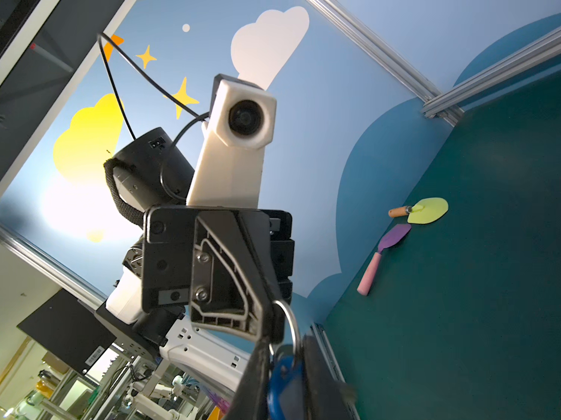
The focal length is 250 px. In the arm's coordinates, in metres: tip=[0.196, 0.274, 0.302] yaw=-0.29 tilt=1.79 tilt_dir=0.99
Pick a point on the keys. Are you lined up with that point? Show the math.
Keys: at (281, 388)
Going straight down, the gripper lands: below the picture
Gap right in the picture ≈ 0.000 m
Gap up in the picture ≈ -0.017 m (measured in the arm's xy plane; from this camera angle, the point appears above the landing spot)
Picture right, in the arm's axes = (cos(yaw), sin(yaw)) = (cos(-0.29), sin(-0.29)) = (0.958, -0.286)
Picture up, in the arm's axes = (-sin(yaw), cos(yaw)) = (0.286, 0.958)
Move = gap right × picture right + gap up × picture up = 0.000 × (0.958, -0.286) + (-0.017) × (0.286, 0.958) = (-0.005, -0.016) m
Target = tip + move = (0.196, 0.274) + (-0.005, -0.016) = (0.191, 0.258) m
Distance to move = √((-0.005)² + (-0.016)²) = 0.017 m
Lined up (within 0.02 m)? 0.017 < 0.02, so yes
